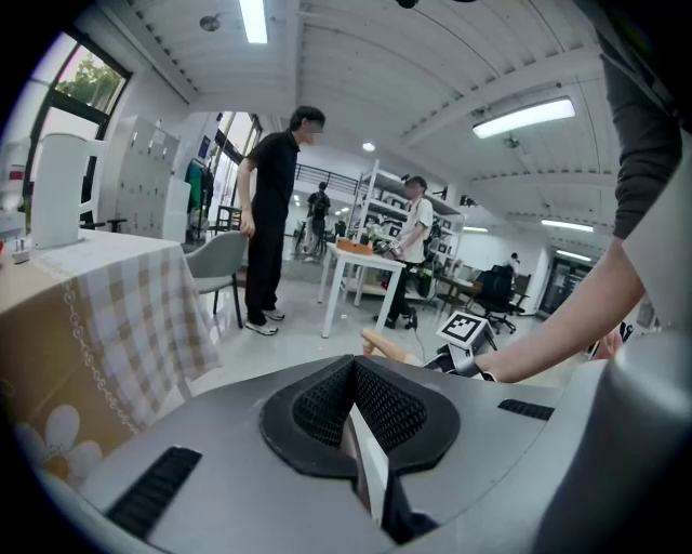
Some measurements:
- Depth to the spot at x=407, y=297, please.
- 107.4 inches
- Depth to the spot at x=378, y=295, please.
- 111.9 inches
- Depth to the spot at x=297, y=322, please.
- 58.9 inches
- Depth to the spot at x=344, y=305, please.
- 83.9 inches
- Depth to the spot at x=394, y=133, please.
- 92.0 inches
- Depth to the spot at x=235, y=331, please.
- 44.3 inches
